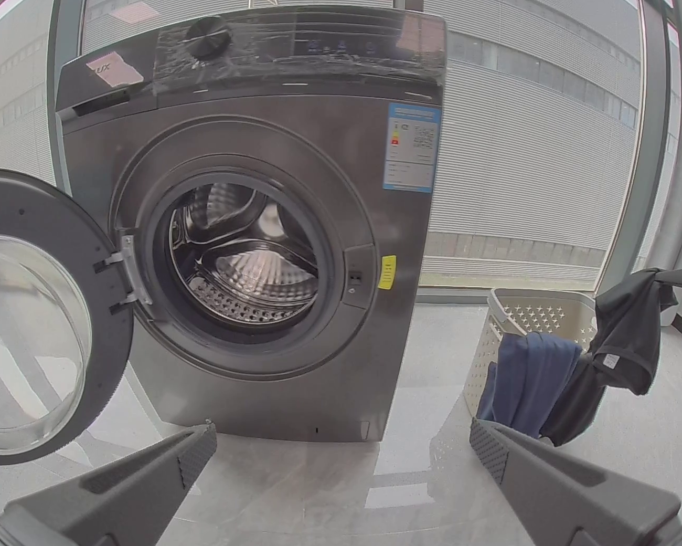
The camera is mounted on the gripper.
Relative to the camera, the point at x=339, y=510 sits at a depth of 45.8 centimeters.
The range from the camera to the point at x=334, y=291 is 42.4 centimeters.
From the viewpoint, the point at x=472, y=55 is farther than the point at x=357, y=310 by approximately 44.9 centimeters.
